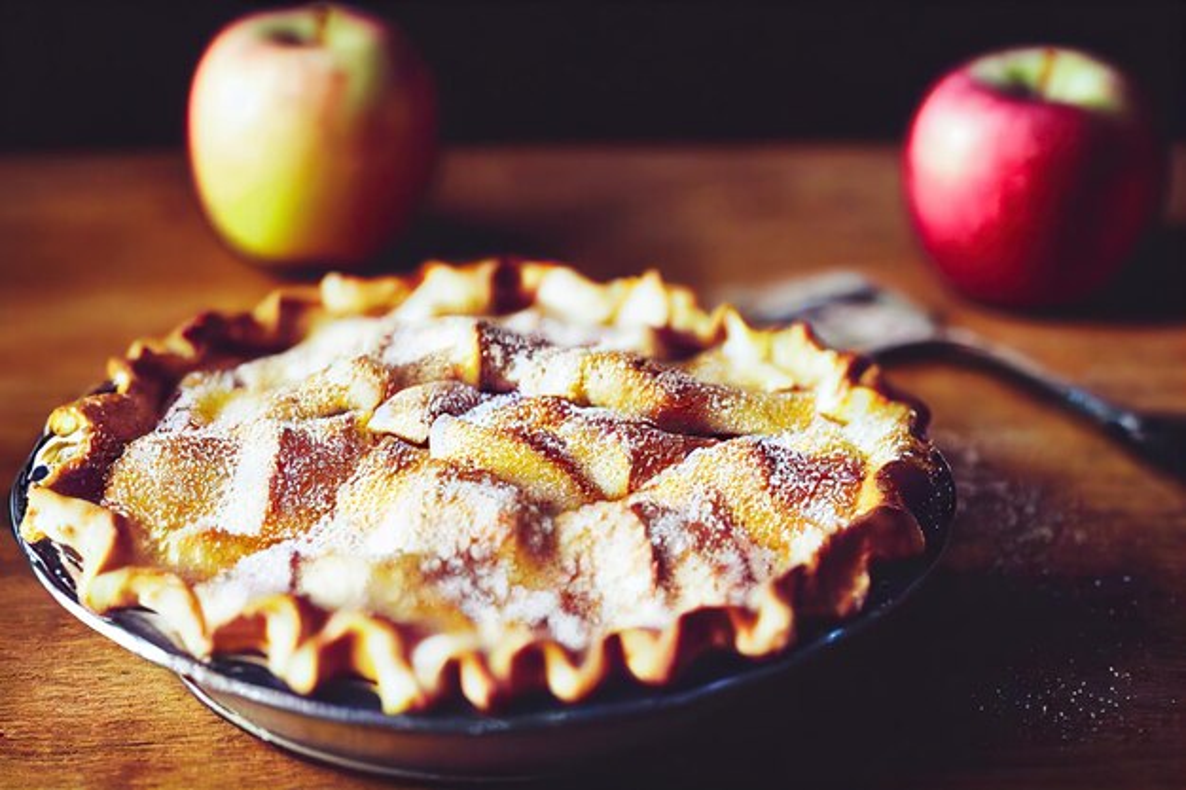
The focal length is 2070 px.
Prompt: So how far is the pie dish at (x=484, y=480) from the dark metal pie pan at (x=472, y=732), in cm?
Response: Approx. 7.7 cm.

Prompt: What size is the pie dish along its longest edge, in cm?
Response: Approx. 23.0 cm.

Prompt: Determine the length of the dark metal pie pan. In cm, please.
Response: Approx. 20.0 cm.

